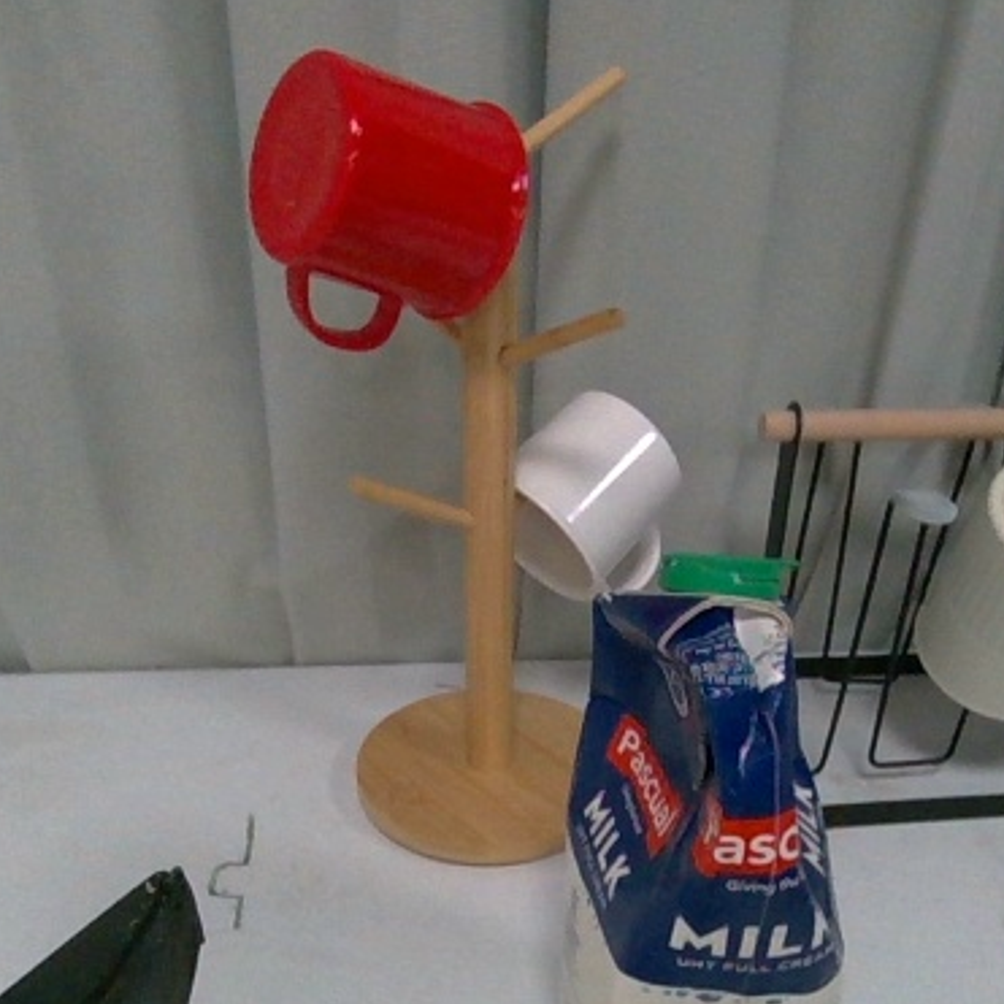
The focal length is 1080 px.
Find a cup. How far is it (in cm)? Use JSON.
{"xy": [391, 190], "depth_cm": 33.5}
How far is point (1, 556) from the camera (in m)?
0.545
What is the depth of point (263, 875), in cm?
47.0
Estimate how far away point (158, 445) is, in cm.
51.7
